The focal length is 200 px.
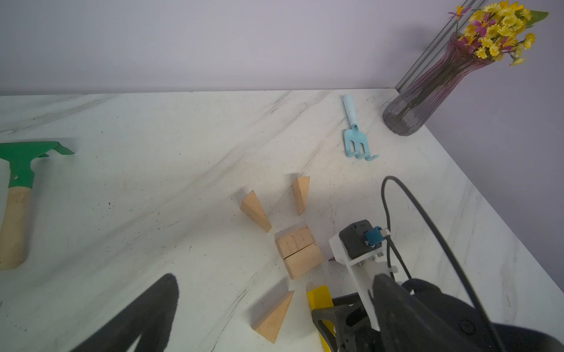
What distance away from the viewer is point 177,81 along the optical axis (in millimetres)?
438

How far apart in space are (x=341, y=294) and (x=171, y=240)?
265 mm

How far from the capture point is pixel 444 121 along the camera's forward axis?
24.96 inches

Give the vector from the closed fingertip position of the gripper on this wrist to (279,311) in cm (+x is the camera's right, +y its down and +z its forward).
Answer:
(0.2, 11.3, 15.4)

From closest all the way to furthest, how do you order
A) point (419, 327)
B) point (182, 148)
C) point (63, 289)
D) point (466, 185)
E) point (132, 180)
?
point (419, 327) → point (63, 289) → point (132, 180) → point (182, 148) → point (466, 185)

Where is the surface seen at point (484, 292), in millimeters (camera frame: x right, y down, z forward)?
(393, 213, 376)

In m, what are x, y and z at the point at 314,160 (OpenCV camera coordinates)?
(0.080, -0.026, 0.428)

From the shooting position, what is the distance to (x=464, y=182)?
53.4cm

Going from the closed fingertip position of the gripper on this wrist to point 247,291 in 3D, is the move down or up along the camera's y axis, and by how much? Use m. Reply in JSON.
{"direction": "down", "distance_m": 0.104}

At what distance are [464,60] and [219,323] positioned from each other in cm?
61.6

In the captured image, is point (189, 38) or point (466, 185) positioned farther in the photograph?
point (466, 185)

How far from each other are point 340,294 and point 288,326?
9.3 cm

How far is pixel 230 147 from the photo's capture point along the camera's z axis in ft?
1.269

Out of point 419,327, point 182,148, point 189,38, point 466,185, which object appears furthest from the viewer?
point 466,185

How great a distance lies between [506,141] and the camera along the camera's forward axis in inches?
20.09

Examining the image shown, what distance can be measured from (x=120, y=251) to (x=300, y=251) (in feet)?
0.812

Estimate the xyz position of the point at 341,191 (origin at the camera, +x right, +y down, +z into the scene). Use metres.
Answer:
(0.131, 0.036, 0.405)

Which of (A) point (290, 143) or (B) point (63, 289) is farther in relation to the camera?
(A) point (290, 143)

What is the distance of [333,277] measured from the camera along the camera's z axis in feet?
1.036

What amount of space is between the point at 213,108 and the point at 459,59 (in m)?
0.517

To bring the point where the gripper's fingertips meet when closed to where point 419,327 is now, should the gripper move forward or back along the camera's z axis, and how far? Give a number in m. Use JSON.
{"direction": "back", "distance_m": 0.029}

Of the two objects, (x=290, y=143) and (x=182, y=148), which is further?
(x=290, y=143)

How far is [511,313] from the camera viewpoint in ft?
1.212

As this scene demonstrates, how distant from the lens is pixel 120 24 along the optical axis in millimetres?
331

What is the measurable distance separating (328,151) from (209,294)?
13.52 inches

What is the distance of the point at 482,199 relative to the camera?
0.516 meters

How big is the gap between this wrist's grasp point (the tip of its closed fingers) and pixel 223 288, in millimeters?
213
